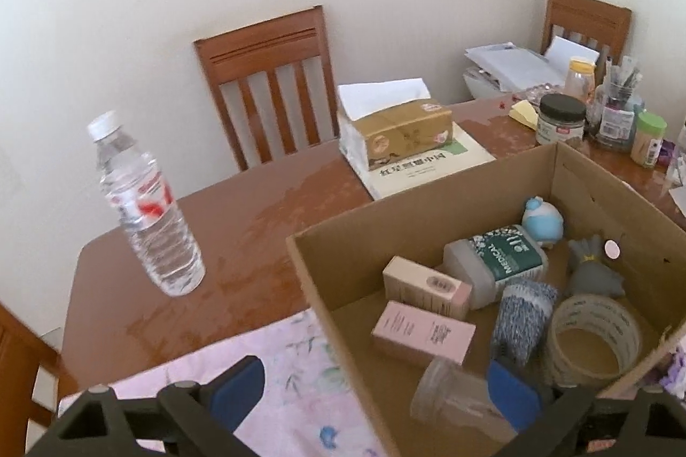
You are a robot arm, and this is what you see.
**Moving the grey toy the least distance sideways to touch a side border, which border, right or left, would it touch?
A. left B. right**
B.

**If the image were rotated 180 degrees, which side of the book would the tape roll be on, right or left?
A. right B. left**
B.

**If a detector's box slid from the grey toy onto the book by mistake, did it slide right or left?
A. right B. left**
B.

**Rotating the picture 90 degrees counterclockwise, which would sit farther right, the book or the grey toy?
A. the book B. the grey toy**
B.

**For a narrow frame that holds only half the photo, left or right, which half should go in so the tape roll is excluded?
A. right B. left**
B.

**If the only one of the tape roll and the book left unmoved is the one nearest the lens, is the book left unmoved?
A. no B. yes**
A.

